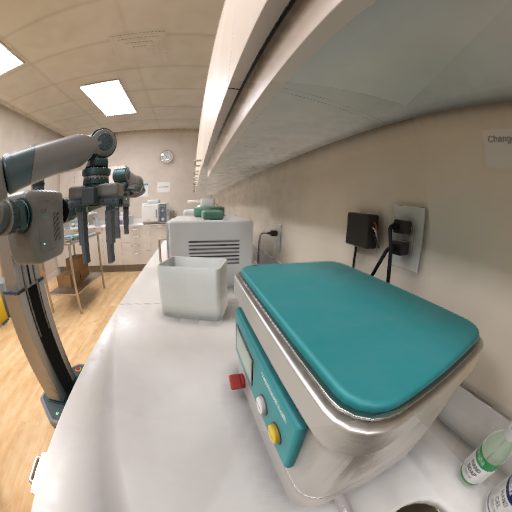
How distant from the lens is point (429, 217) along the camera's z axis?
0.30m

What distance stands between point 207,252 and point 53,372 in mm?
1081

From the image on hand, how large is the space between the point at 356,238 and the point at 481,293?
290 mm

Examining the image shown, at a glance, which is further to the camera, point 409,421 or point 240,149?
point 240,149

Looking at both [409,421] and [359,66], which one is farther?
[359,66]

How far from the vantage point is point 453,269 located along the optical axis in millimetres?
258

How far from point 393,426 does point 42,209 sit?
108.9 centimetres

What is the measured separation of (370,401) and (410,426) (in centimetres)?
5.4

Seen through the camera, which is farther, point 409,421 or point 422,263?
point 422,263

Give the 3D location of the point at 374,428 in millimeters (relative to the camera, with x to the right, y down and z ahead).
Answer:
(66, 96, 85)

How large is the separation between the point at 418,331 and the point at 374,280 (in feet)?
0.50

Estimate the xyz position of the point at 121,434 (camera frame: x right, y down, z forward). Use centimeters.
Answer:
(-20.9, 27.7, 22.1)

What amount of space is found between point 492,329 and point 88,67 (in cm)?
335.7

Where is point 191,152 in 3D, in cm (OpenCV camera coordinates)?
(-137.0, -219.9, 424.6)

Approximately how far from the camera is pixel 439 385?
102 mm

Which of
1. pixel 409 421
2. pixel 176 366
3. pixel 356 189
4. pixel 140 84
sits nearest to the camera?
pixel 409 421

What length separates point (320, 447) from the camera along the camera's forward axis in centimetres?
11.4

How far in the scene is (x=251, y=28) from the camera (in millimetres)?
137

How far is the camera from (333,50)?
0.560ft

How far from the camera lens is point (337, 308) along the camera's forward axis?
21.4 centimetres

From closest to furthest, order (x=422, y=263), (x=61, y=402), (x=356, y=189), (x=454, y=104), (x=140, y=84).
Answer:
1. (x=454, y=104)
2. (x=422, y=263)
3. (x=356, y=189)
4. (x=61, y=402)
5. (x=140, y=84)

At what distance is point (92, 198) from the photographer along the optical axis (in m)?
0.36

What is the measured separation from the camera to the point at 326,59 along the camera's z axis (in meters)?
0.19
